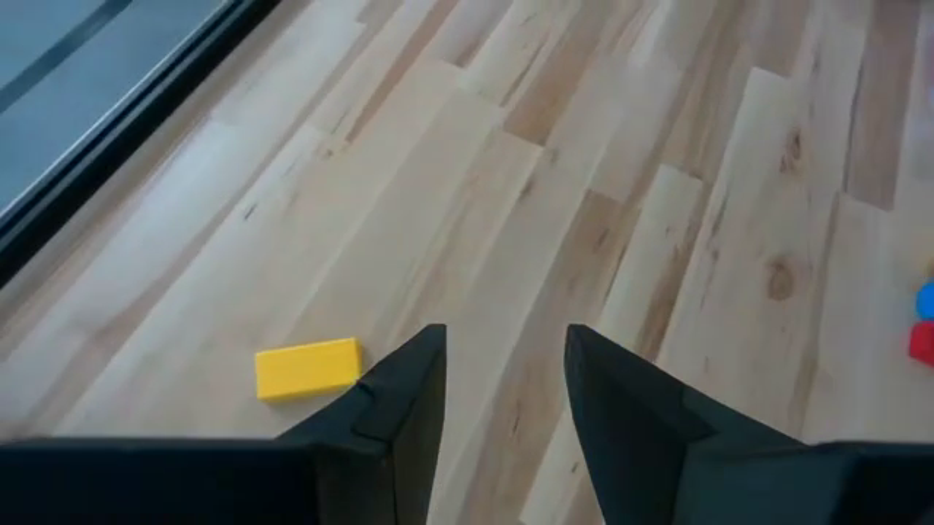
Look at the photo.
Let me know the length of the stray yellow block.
6.3 centimeters.
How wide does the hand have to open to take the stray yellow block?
2.9 centimeters.
